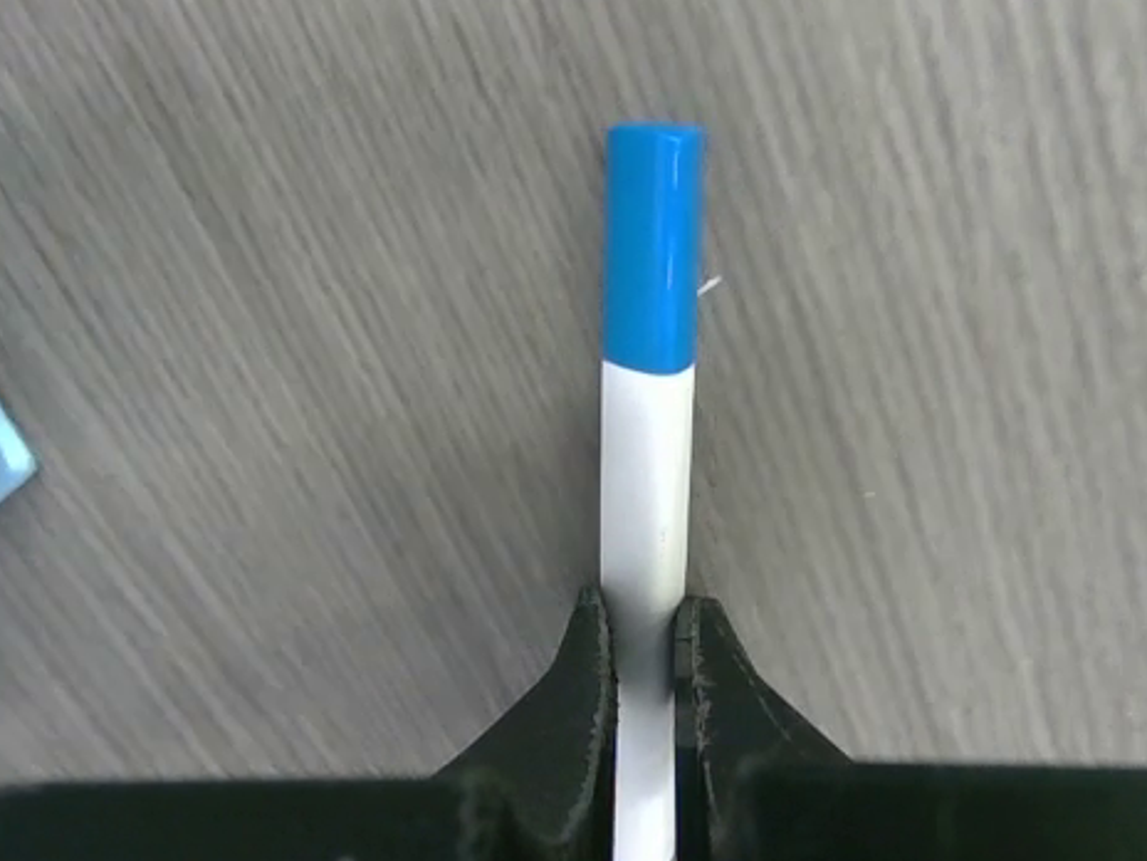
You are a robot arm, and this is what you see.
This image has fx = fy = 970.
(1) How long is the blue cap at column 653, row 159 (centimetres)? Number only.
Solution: 3.0
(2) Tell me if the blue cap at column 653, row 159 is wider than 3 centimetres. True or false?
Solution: false
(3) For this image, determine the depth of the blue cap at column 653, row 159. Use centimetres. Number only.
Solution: 11.6
